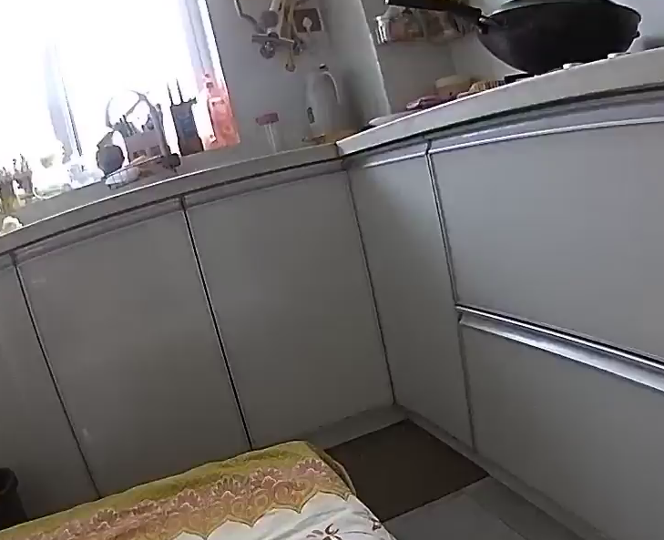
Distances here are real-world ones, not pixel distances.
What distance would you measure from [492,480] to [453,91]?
113.1cm

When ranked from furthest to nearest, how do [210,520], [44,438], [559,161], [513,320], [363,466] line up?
[363,466] → [44,438] → [513,320] → [559,161] → [210,520]

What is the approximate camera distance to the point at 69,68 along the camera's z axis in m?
1.75

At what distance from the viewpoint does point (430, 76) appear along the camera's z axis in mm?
1687

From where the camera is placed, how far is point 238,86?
182.2 centimetres

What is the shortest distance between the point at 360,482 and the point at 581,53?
1.06 m

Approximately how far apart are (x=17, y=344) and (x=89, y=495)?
41.3 cm

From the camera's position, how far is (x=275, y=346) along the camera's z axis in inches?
53.25

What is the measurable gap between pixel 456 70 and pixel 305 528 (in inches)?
59.58

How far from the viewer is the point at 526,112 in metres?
0.74

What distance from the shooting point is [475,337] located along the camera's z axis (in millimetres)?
1030

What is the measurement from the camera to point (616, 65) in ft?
1.80

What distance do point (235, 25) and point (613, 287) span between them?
1.57 metres

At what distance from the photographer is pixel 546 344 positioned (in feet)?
2.73

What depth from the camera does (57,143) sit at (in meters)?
1.73

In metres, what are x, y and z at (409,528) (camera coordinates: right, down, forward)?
(0.162, 0.515, 1.041)

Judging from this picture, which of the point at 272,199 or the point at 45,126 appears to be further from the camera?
the point at 45,126

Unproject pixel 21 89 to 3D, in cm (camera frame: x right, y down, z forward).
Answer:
(-105.4, -69.6, 169.6)

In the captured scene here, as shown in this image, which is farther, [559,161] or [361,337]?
[361,337]

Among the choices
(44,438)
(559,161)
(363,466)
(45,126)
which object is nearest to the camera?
(559,161)

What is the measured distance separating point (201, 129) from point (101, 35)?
0.55 m

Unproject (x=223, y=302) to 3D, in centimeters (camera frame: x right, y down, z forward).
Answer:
(-25.2, 7.3, 129.9)

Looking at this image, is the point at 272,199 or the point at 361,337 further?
the point at 361,337
